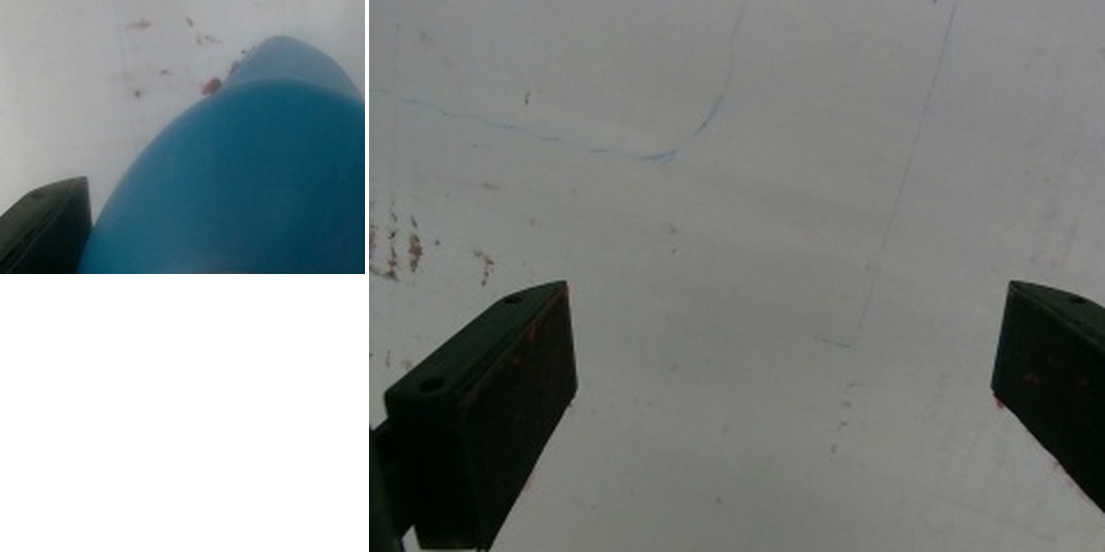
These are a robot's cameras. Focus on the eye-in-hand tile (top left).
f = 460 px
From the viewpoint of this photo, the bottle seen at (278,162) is 6.1 centimetres away.
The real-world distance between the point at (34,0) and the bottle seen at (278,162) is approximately 19.8 centimetres.
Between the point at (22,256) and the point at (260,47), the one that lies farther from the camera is the point at (260,47).
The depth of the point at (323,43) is 20.8 centimetres.
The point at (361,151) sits 6.1 centimetres from the camera.
